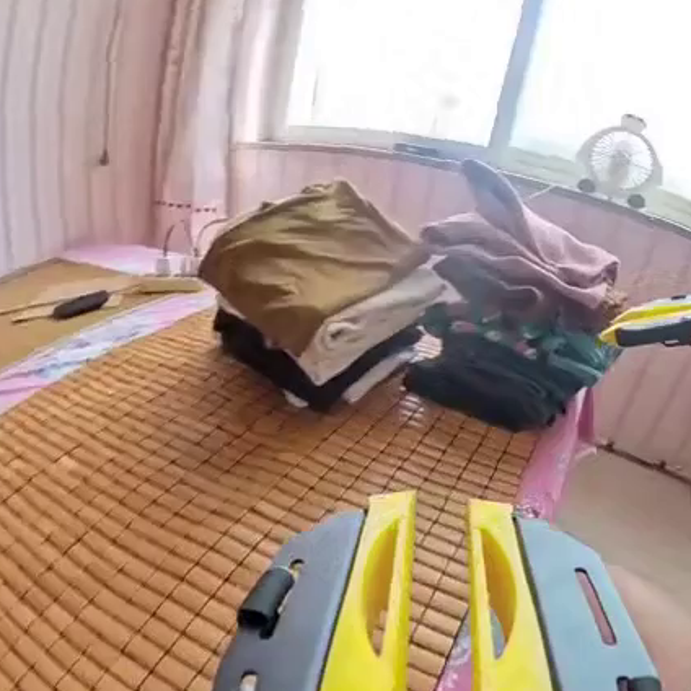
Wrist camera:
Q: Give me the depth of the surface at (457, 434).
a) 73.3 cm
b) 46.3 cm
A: a
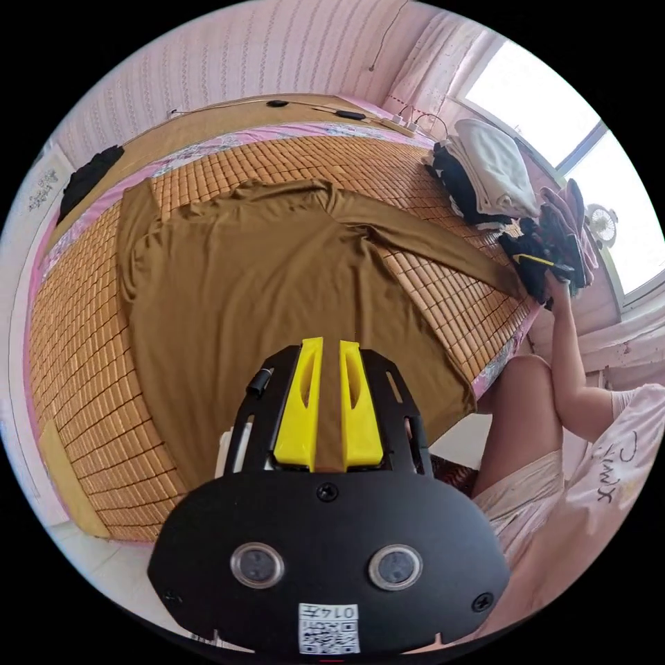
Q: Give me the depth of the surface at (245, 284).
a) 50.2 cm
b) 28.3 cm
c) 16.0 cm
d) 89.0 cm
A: b
